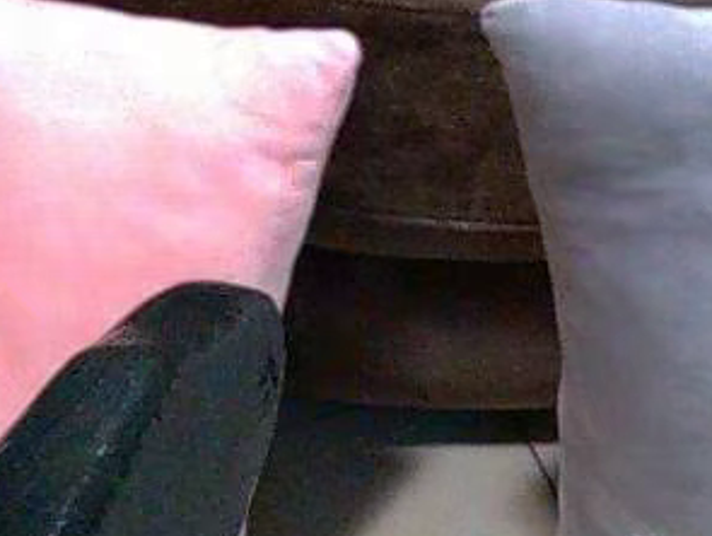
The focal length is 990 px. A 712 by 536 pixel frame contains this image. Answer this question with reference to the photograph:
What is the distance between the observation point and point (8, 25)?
0.433 meters

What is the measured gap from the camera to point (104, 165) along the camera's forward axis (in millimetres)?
407

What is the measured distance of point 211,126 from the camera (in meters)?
0.405

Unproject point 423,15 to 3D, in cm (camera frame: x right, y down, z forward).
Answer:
(3.0, -11.0, 43.1)

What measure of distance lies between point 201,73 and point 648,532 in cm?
28.0

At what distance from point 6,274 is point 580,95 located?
9.25 inches

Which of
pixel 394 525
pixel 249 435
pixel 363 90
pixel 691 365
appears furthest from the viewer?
pixel 394 525

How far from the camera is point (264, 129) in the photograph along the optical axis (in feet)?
1.338

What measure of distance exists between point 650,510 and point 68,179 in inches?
11.12

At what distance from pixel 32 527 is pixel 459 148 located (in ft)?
1.389

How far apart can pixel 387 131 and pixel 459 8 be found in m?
0.073

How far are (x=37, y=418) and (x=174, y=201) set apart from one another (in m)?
0.336

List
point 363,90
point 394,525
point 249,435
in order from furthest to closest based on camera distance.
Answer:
point 394,525 > point 363,90 > point 249,435

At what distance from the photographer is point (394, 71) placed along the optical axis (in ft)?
1.476

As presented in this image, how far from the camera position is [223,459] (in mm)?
91

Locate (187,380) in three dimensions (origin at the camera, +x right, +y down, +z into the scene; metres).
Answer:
(-0.013, 0.009, 0.081)

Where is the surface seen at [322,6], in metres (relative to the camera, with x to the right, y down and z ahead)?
(-0.014, -0.114, 0.435)

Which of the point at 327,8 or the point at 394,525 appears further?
the point at 394,525

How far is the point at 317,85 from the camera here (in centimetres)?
41.1

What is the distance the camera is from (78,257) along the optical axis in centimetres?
41.0

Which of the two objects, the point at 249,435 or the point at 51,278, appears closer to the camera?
the point at 249,435

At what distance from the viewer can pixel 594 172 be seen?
0.364 metres
